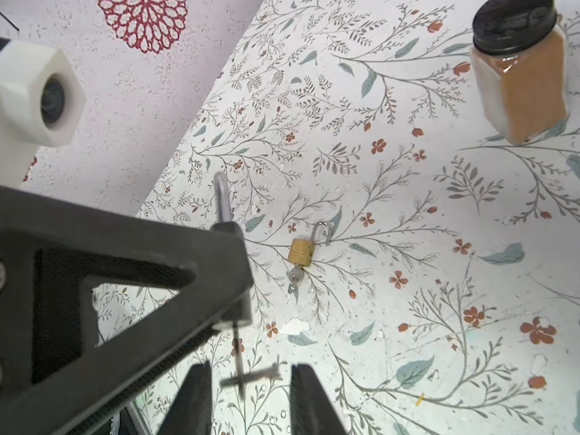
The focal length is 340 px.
If the robot shifts sideways to the camera's right, does it go toward or away from the jar at column 521, row 72?
Answer:
toward
Which border of the image, left or right, is farther from the jar at column 521, row 72?
Answer:
left
